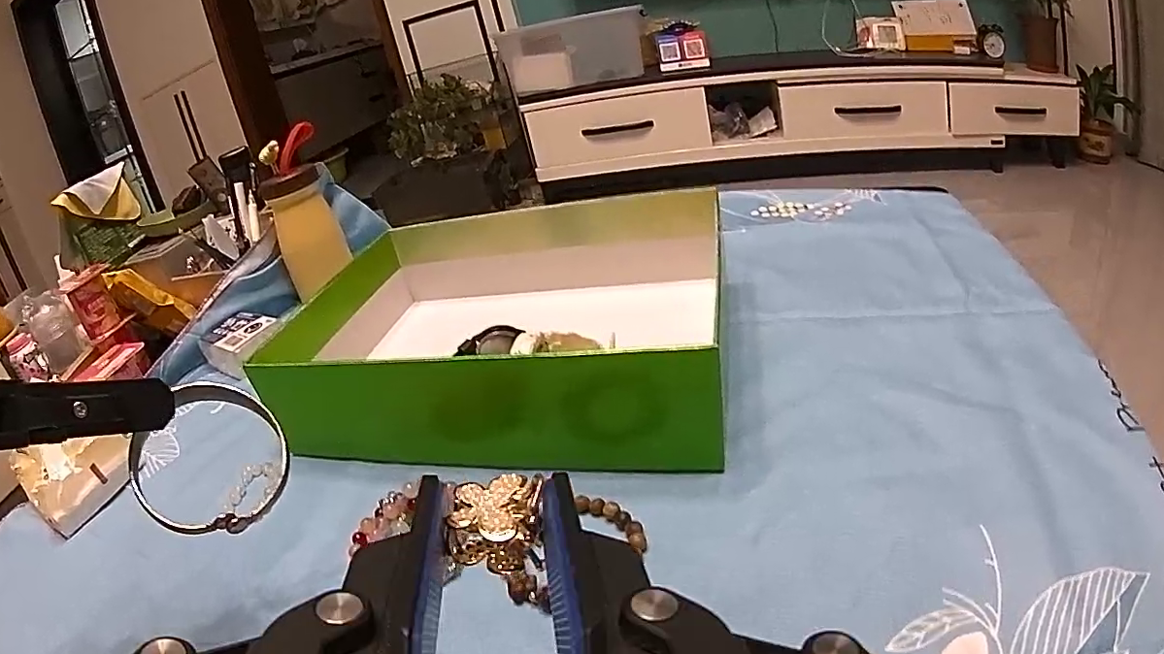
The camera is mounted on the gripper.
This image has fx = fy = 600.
how wide is the green box at (353,377), more than 20cm?
Yep.
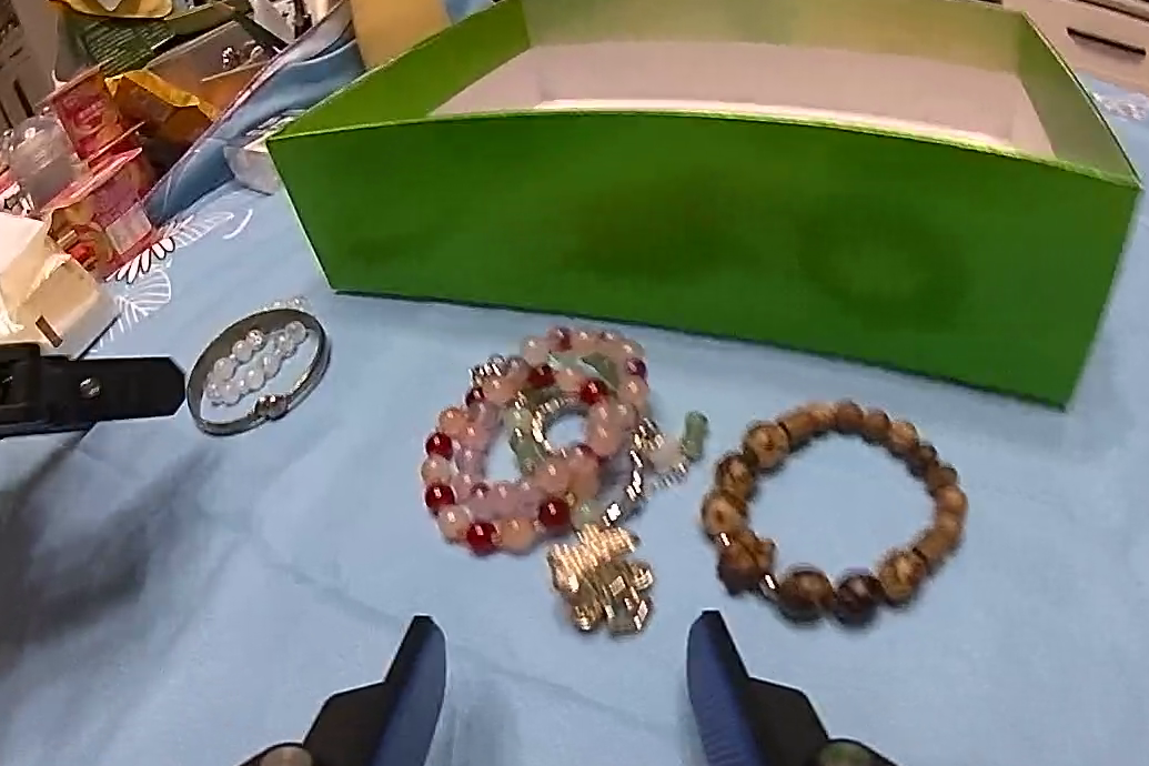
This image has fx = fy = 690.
how wide is the gold brooch at (605,585), more than 4cm?
Nope.
